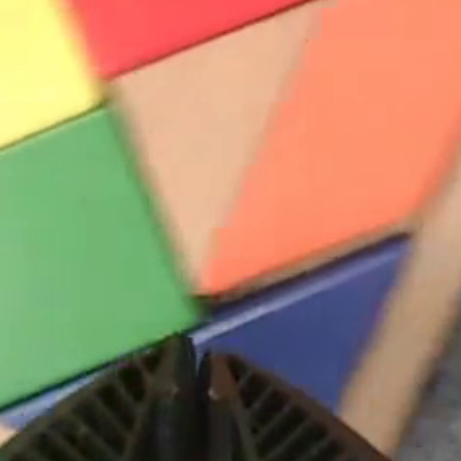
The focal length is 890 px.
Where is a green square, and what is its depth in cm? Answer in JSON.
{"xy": [40, 246], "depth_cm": 13.5}
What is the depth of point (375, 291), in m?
0.138
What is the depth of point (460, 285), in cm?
13.9
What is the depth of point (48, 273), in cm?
13.5
